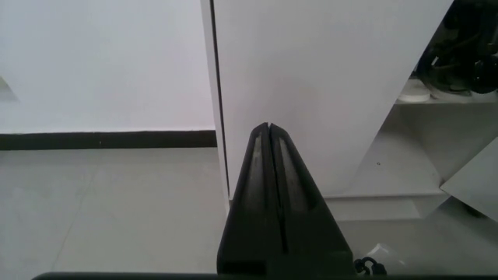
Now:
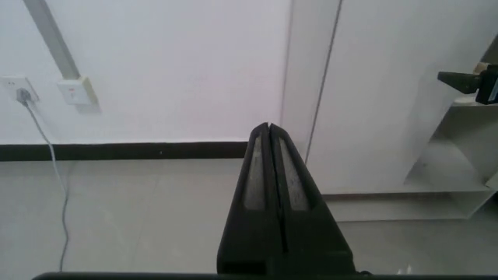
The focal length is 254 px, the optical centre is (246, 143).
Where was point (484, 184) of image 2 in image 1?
[439, 187]
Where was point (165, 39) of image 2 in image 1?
[63, 14]
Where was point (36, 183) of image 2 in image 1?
out of view
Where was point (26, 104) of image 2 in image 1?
out of view
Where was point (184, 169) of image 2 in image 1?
[122, 161]
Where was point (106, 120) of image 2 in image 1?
[25, 109]
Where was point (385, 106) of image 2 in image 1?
[300, 107]
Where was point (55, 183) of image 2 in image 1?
out of view
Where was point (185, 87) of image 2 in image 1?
[104, 72]
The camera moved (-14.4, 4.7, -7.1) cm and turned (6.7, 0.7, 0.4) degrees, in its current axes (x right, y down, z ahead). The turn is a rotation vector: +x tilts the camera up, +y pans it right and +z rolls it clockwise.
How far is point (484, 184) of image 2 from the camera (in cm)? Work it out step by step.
Same point in image 1: (439, 187)
Lens distortion: too large to triangulate
Depth by eye ≈ 51.7 cm
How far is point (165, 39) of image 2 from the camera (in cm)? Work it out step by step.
Same point in image 1: (63, 14)
Lens distortion: small
Corrected for the turn = (63, 14) rotated by (-6.7, -0.7, -0.4) degrees = (67, 50)
Disparity in x = 67 - 165 = -98 px
Pixels from centre = 67 - 246 = -179 px
Depth = (focal length × move right - pixels from centre × move ahead) / disparity = (254 × (-14.4) - (-179) × (-7.1)) / (-98) = (-3657.6 - 1270.9) / (-98) = -4928.5 / (-98) = 50.3 cm
